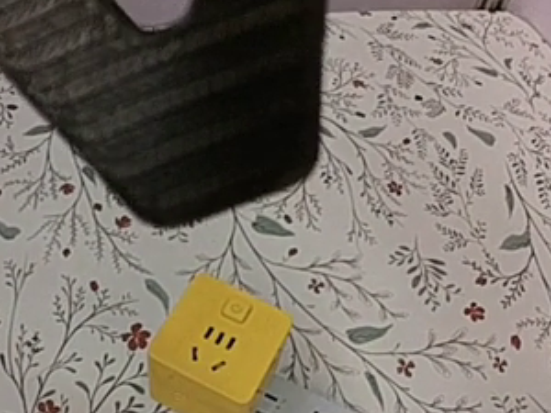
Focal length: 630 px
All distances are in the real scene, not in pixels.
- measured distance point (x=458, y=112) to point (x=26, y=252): 42.3cm.
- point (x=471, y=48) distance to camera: 69.6cm.
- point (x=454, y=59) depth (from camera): 67.2cm.
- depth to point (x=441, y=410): 39.8cm.
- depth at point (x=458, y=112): 60.8cm.
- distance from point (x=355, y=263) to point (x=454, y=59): 32.4cm.
